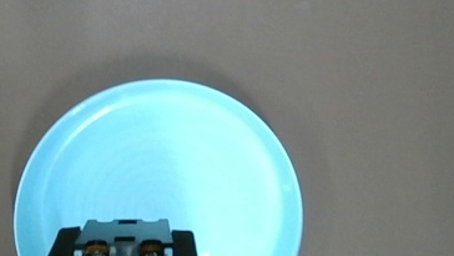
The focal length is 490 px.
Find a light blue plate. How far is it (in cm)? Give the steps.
Pixel: (150, 149)
Edges: (26, 165), (301, 207)
Span in pixels = √((301 − 26)² + (207 − 165)²) = 278 px
Physical span ≈ 17.9 cm
Distance = focal length × physical span / span in pixels = 490 × 17.9 / 278 = 31.6 cm
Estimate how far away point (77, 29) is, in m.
0.31
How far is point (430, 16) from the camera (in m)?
0.33
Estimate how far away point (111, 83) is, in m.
0.32
